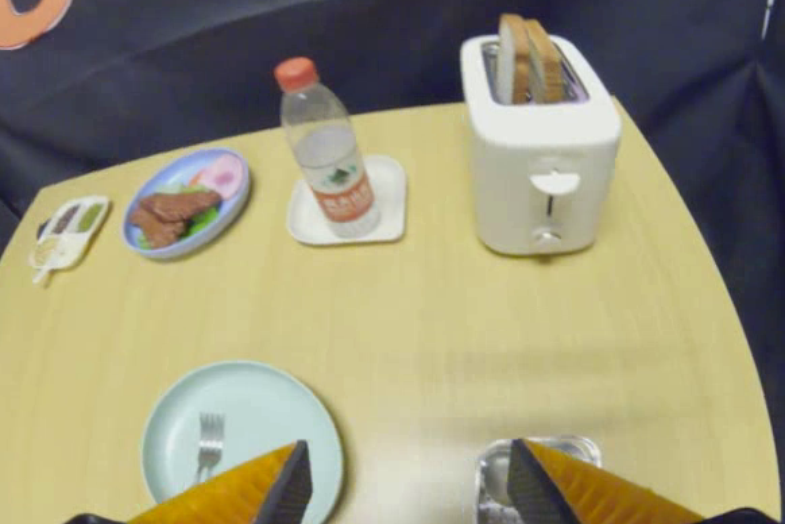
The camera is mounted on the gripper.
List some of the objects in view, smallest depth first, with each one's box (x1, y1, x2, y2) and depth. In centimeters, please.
1. white toaster: [460, 35, 620, 255]; 32.0 cm
2. bread slice: [523, 19, 565, 104]; 32.7 cm
3. bread slice: [492, 14, 531, 104]; 34.0 cm
4. plastic water bottle: [275, 57, 380, 238]; 34.1 cm
5. silver fork: [196, 412, 225, 483]; 34.7 cm
6. white square plate: [287, 155, 406, 246]; 49.8 cm
7. brown meat piece: [140, 190, 221, 221]; 50.8 cm

